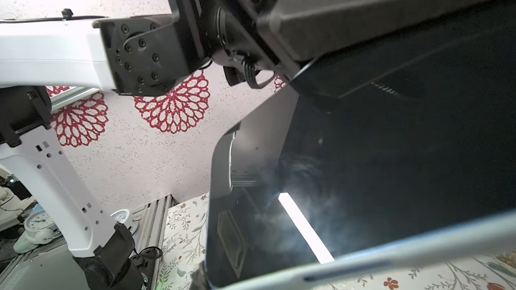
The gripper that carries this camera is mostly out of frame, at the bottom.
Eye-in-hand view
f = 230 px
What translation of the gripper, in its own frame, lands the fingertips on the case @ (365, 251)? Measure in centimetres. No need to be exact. Looks like 3 centimetres to the right, 5 centimetres up and 3 centimetres back.
